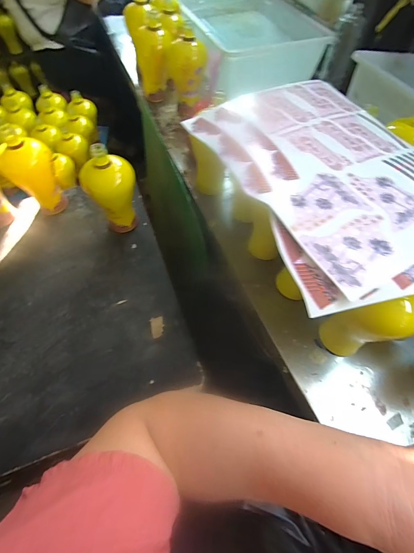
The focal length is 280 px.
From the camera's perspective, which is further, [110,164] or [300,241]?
[110,164]

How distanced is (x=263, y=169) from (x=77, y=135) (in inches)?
35.85

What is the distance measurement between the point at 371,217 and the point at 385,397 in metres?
0.29

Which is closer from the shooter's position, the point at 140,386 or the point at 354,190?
the point at 354,190

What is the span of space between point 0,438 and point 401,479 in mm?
576

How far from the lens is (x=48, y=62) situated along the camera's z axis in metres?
1.25

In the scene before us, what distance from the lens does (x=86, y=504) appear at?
176 millimetres

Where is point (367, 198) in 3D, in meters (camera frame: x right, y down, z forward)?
(0.213, -0.104, 0.371)

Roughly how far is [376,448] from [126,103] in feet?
5.64

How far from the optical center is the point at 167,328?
0.58 metres

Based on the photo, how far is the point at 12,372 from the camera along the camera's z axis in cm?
53.0

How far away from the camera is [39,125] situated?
1.01 meters

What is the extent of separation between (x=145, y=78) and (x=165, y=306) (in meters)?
0.71

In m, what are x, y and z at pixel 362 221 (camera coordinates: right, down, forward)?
(0.195, -0.069, 0.350)

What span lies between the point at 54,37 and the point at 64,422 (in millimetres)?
1498

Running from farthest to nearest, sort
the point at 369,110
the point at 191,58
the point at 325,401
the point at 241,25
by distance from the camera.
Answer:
the point at 241,25, the point at 191,58, the point at 369,110, the point at 325,401

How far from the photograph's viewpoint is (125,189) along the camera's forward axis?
1.970ft

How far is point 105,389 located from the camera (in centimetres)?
51.8

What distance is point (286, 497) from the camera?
192 mm

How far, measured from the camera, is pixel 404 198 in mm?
372

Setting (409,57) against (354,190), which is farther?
(409,57)

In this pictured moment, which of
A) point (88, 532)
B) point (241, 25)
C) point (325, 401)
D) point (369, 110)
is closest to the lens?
point (88, 532)

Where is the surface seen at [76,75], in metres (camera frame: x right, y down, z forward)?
(-0.605, -0.933, 1.295)
